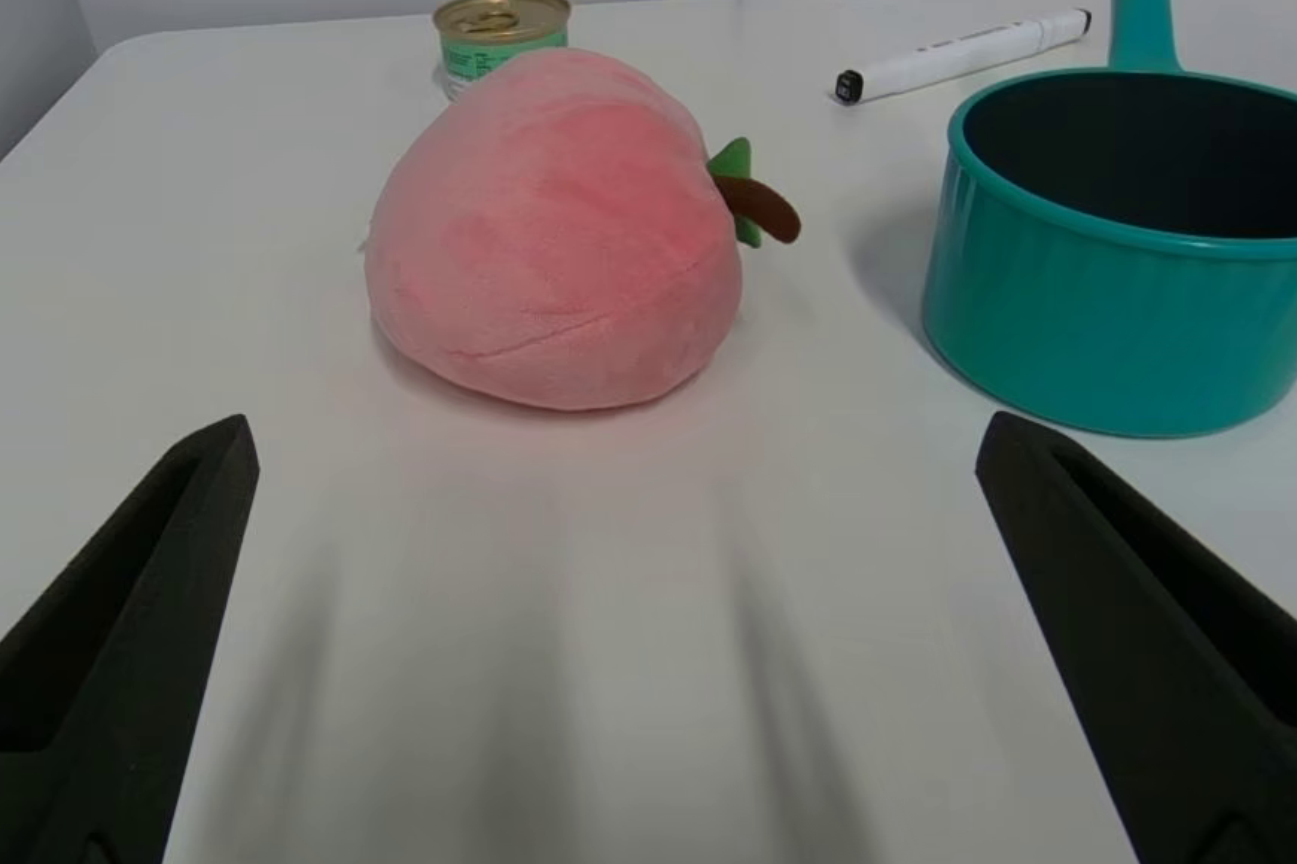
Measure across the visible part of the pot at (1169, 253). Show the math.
Physical span ≈ 12.3 cm
Opposite edges: (992, 397), (1267, 86)
Apparent span = √((1267 − 992)² + (397 − 86)²) = 415 px
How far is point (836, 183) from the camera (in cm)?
38.2
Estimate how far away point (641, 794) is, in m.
0.191
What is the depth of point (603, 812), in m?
0.189
